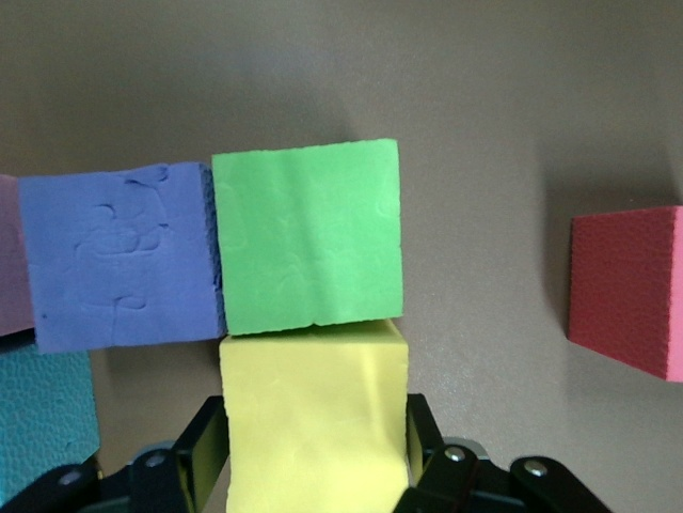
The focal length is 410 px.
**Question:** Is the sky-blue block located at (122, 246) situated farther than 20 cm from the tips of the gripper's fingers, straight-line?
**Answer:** No

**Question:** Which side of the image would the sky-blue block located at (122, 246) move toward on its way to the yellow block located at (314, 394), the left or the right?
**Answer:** Right

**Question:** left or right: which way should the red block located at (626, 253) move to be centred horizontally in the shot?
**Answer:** Left

